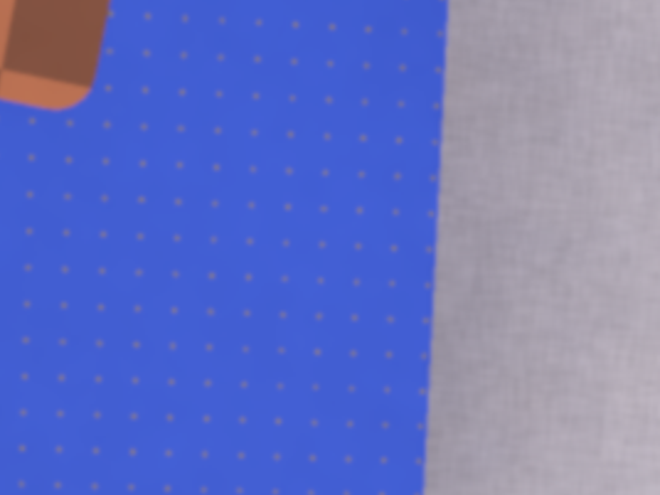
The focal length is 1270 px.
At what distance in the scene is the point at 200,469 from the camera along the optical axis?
0.360 meters

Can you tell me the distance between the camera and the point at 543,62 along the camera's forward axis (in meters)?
1.129

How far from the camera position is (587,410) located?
1.143 metres

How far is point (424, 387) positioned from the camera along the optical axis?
360 mm

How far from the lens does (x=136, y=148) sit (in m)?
0.356

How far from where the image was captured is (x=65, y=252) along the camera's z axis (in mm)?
357

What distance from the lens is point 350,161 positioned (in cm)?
35.7

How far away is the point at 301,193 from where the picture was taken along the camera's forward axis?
1.171ft
